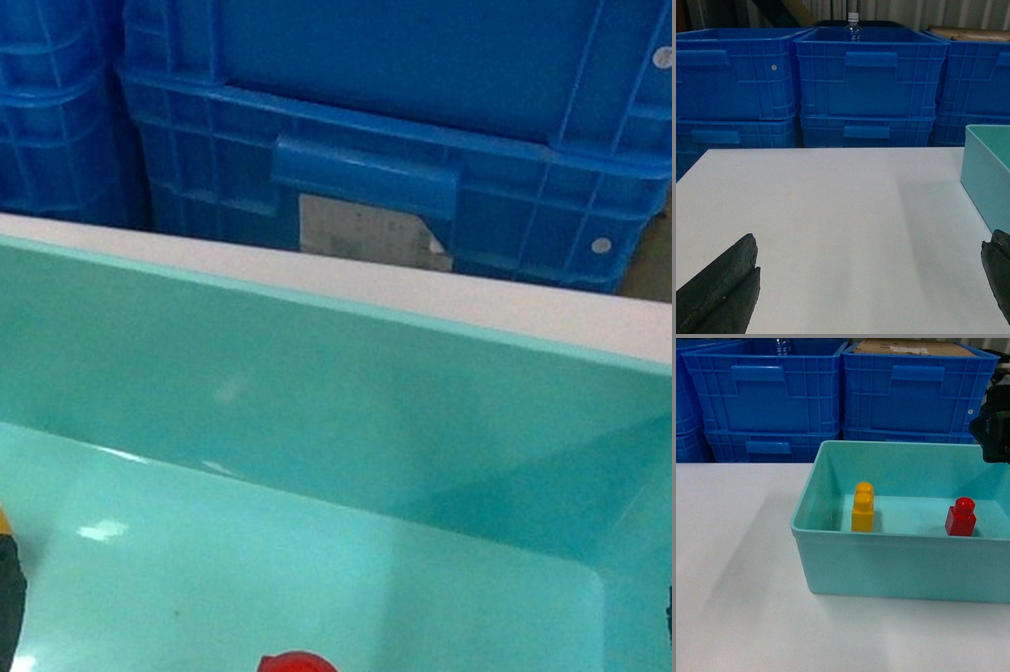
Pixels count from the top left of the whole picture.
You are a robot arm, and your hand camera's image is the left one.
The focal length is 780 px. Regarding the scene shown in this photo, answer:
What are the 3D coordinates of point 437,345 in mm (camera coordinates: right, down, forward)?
(31, 3, 244)

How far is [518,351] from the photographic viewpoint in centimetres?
23.8

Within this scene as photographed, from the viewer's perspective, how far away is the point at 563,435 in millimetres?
256

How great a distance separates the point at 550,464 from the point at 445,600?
6.5 cm

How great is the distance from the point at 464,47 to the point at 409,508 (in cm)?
22.8

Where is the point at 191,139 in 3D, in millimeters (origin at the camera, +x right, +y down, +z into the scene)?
(-86, -117, 468)

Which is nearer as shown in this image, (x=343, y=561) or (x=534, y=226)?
(x=343, y=561)

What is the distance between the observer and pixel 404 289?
413mm

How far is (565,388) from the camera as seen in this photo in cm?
24.3

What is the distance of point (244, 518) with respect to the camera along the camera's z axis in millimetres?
302

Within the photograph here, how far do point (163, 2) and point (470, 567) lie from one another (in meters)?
0.32

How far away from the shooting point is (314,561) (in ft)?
0.95

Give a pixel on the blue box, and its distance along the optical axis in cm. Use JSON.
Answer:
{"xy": [203, 161], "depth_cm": 47.7}

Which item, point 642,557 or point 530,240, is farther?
point 530,240

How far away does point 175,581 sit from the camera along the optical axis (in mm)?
282

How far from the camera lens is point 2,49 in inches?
16.23

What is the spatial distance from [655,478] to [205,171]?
0.33 meters
